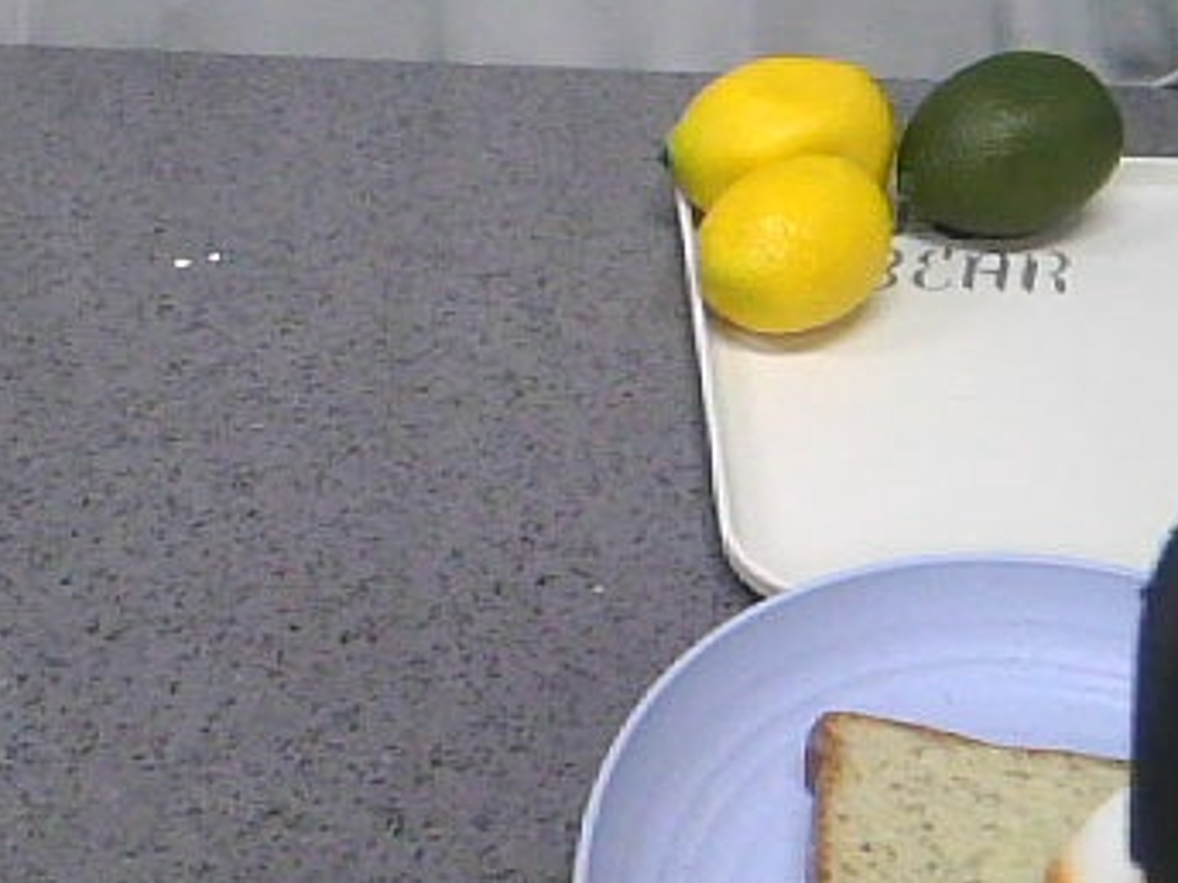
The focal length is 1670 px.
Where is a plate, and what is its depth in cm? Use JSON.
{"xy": [1008, 651], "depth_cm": 42.5}
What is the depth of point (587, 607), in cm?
45.5
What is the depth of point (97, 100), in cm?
69.9
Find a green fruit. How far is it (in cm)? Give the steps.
Pixel: (1015, 138)
Opposite edges: (902, 143), (1121, 143)
Span in pixels = 1121 - 902 = 219 px
Actual span ≈ 7.8 cm
Depth = focal length × actual span / span in pixels = 1670 × 7.8 / 219 = 59.5 cm
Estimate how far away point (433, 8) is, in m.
0.738
